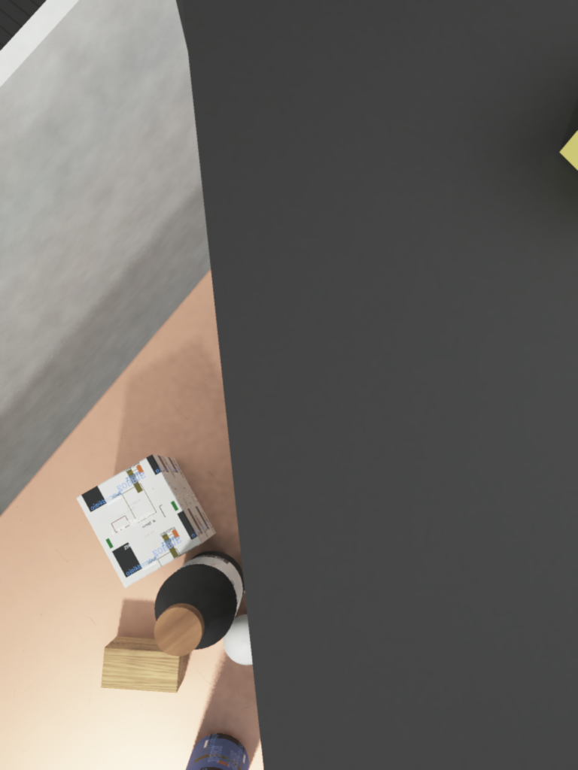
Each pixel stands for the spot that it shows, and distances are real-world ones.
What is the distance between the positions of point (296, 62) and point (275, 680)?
0.494ft

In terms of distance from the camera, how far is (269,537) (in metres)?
0.19

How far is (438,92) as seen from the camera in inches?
8.00

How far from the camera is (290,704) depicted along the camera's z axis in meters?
0.19

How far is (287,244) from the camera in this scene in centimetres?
19.9

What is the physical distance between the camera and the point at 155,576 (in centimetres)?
73.9

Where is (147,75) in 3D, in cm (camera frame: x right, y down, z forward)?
(-14.5, -31.8, 83.1)

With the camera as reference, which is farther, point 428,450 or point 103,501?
point 103,501

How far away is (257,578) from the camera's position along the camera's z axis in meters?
0.19

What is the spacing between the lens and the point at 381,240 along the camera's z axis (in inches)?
7.82

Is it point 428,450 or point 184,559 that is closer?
point 428,450

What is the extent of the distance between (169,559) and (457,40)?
487mm

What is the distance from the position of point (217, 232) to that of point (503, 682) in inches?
4.96

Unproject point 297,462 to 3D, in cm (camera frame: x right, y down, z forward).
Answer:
(0.2, 1.9, 19.2)

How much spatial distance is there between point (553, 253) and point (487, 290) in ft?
0.06

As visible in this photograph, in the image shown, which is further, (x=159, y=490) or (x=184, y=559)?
(x=184, y=559)

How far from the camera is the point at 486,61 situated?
204mm
